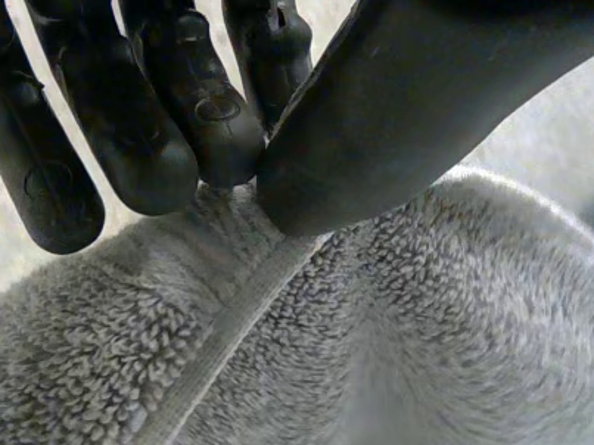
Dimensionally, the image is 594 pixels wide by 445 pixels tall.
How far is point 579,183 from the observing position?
140.2cm

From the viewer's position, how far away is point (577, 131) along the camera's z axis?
1345 mm

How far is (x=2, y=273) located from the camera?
1.919 feet

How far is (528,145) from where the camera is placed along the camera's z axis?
1230 millimetres

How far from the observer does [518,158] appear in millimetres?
1215

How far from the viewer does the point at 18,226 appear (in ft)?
1.936
